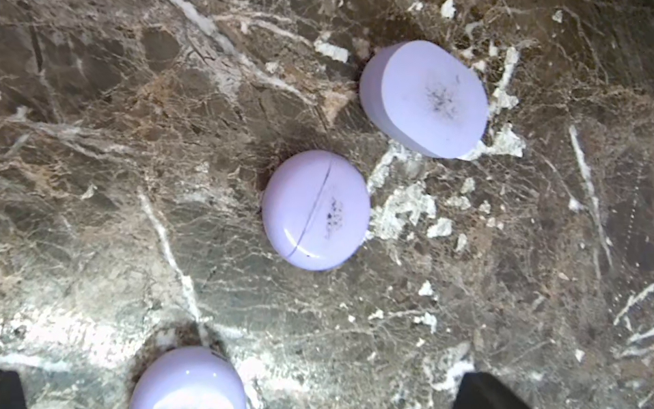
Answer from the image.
How far is the point at 305,366 from where the picture was taken? A rough figure will do. -> From the lens, the point at 305,366 is about 236 millimetres away.
How much distance separates the camera from the point at 383,213? A rough figure will do. -> From the viewpoint of this photo, the point at 383,213 is 241 millimetres away.
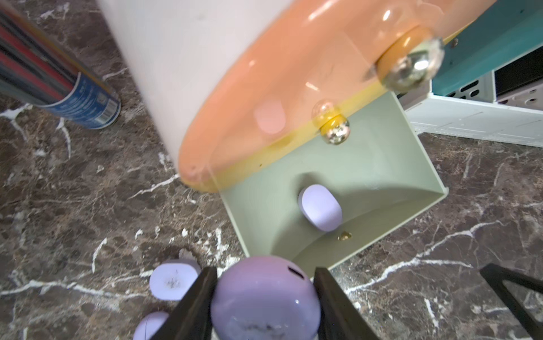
How far is the point at 348,263 from where the picture was taken? A rough figure will do. -> From the lens, the point at 348,263 is about 277 millimetres away.
How much distance separates the camera from the point at 430,75? A rough figure will do. -> From the viewpoint of this photo, the point at 430,75 is 73 millimetres away.
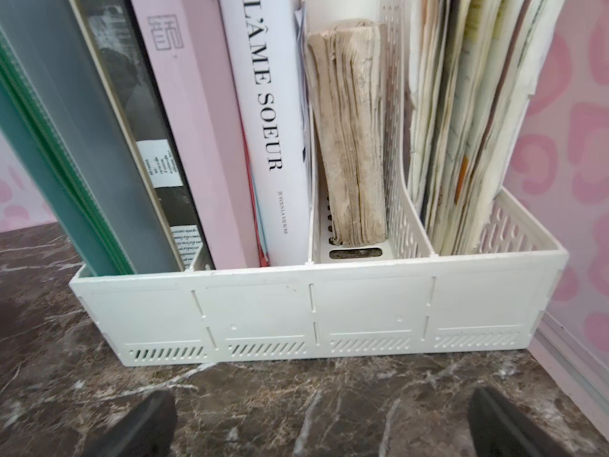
How far is the point at 264,261 from where the picture was taken? A rough figure will do. -> From the lens, the point at 264,261 is about 275 millimetres away.
How much distance separates the camera from the point at 97,104? A rough figure will do. -> From the viewpoint of this photo, the point at 97,104 is 203 millimetres away.
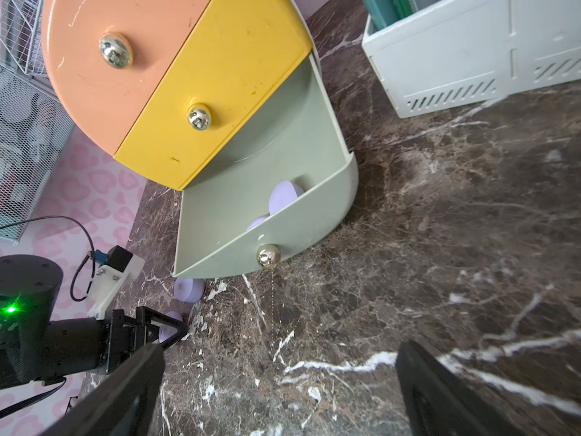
How far is the point at 478,312 from where the picture was taken? A rough figure will do. -> From the lens, the point at 478,312 is about 167 millimetres away.
How much distance separates the camera from the point at 541,397? A rough figure will do. -> From the viewpoint of this photo, the point at 541,397 is 140 millimetres away.
